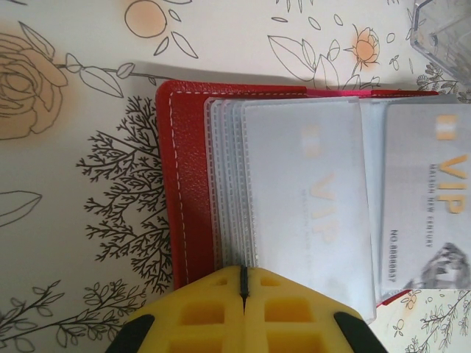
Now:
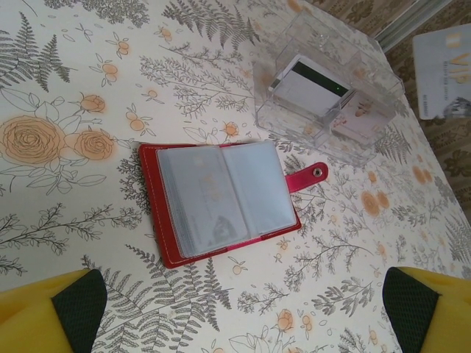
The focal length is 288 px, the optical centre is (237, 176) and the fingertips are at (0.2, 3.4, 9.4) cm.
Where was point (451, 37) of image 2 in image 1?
out of view
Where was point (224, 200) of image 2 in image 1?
[347, 240]
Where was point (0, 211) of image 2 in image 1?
out of view
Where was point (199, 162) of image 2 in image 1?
[311, 144]
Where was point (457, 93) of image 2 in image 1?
out of view
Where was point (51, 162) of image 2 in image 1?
out of view
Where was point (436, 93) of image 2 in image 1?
out of view
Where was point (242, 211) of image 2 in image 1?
[372, 268]
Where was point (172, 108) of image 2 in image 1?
out of view
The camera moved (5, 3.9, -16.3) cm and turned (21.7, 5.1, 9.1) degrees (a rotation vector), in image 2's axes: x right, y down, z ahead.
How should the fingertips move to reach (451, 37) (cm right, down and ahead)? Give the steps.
In image 1: out of view, so can't triangulate
Estimated depth: about 21.9 cm
Right of the camera: about 16.5 cm
Down from the camera: about -10.7 cm
From the fingertips = (right, down, depth) - fingertips = (16.5, -10.7, 21.9) - (0.2, 3.4, 9.4) = (16.3, -14.1, 12.5) cm
Would the fingertips close on that exact spot? no
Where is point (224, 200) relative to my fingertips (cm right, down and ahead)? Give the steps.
In image 1: (347, 240)
Lens distortion: small
Corrected for the turn = (347, 240) rotated by (-21.7, -5.1, -9.1) degrees = (353, 346)
Shift in y = 346 - 200 = 146 px
Pixels from centre = 346 - 176 = 170 px
Depth = (focal length * move down - pixels from centre * move ahead) / shift = (288 * 3.9 - 170 * (-16.3)) / 146 = (1123.2 - (-2771)) / 146 = 3894.2 / 146 = 26.7 cm
Right of the camera = (x - centre x) * depth / focal length = (224 - 237) * 26.7 / 288 = -1.2 cm
Down from the camera = (y - centre y) * depth / focal length = (200 - 176) * 26.7 / 288 = 2.2 cm
From the fingertips = (right, down, depth) - fingertips = (-1.2, 2.2, 26.7) - (0.2, 3.4, 9.4) = (-1.4, -1.2, 17.3) cm
Would the fingertips close on that exact spot? no
